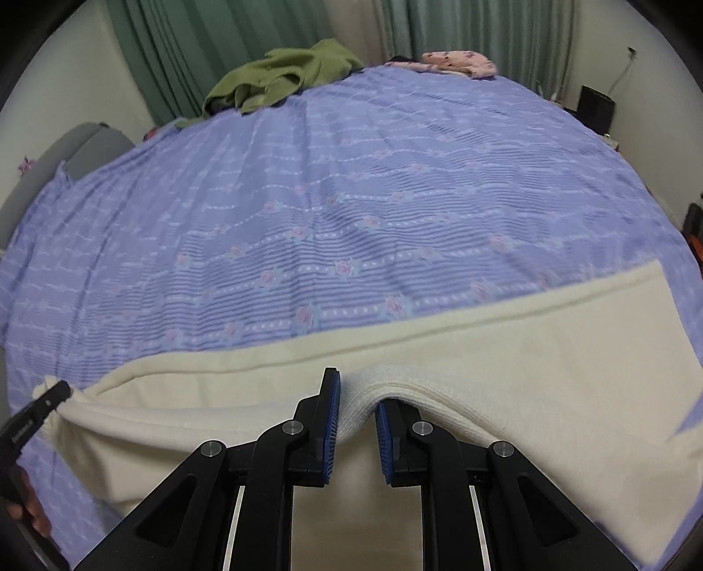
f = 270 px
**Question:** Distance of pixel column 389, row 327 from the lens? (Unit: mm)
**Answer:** Close to 229 millimetres.

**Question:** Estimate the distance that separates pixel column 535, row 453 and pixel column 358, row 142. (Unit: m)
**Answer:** Close to 0.470 metres.

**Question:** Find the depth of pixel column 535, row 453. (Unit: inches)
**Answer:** Looks like 5.1 inches.

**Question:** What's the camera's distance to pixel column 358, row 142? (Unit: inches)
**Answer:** About 15.6 inches from the camera.

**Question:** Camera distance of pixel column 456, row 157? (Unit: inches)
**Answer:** Estimated at 14.0 inches.

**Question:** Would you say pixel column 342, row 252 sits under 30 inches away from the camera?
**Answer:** Yes.

